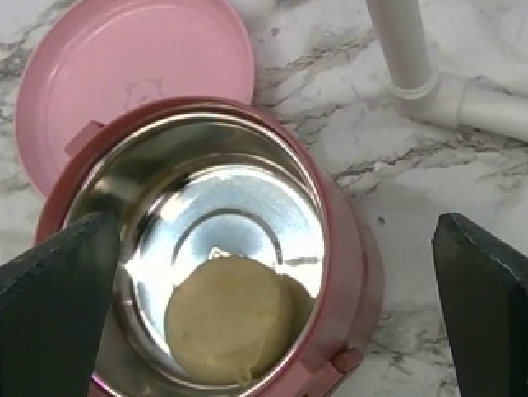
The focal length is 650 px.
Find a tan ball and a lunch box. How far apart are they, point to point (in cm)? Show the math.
Tan ball: at (232, 317), depth ≈ 28.8 cm
Lunch box: at (351, 272), depth ≈ 29.1 cm
Gap across the image ≈ 5.6 cm
Depth gap = 29.1 - 28.8 = 0.3 cm
Distance = sqrt(gap across the image^2 + depth gap^2) = sqrt(5.6^2 + 0.3^2) = 5.6 cm
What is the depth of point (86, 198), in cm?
31.6
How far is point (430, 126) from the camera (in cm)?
43.5
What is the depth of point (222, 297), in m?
0.29
